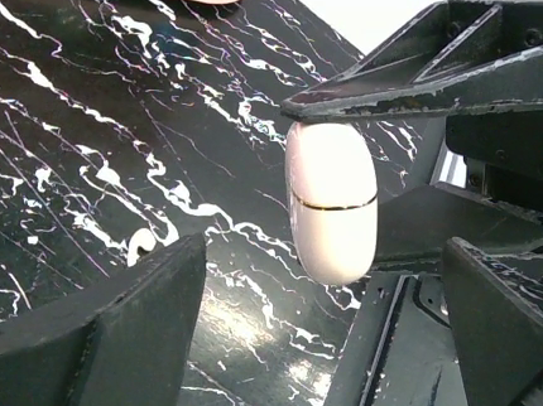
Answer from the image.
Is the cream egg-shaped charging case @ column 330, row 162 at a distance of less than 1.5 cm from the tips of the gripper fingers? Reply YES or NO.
NO

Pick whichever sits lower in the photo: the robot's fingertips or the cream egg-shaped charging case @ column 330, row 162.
the robot's fingertips

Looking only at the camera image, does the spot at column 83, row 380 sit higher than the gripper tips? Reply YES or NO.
NO

